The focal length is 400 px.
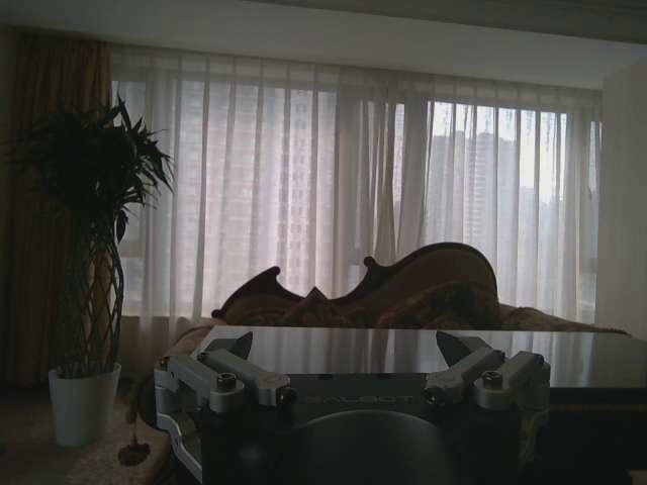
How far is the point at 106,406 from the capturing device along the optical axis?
197.1cm

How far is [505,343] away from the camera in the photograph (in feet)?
3.16

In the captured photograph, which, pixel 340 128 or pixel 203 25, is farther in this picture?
pixel 340 128

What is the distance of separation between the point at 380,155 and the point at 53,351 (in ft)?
8.35

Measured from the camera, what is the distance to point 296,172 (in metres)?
2.86

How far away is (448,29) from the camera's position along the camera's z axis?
2119 millimetres

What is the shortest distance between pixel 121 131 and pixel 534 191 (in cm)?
286.1

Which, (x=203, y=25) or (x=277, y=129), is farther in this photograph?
(x=277, y=129)

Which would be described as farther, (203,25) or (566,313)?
(566,313)

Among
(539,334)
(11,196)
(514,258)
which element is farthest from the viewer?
(514,258)

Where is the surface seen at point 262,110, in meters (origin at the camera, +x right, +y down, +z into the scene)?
(-0.441, -0.962, 2.832)

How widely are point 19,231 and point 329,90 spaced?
225.4cm

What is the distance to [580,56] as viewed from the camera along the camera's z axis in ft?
7.73

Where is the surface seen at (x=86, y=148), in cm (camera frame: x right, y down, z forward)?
(-113.8, -46.5, 188.7)

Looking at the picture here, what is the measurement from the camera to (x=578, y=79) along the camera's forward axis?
2736 mm

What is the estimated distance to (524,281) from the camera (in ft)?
10.01

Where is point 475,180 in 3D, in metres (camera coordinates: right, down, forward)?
(1.162, -0.498, 3.034)

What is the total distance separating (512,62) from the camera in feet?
8.23

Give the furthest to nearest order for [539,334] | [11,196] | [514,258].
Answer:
[514,258]
[11,196]
[539,334]

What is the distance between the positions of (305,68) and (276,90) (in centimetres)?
27.0

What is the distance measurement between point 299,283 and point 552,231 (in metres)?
2.02

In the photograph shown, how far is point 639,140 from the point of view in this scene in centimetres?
231.2

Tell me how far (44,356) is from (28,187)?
1.08 m
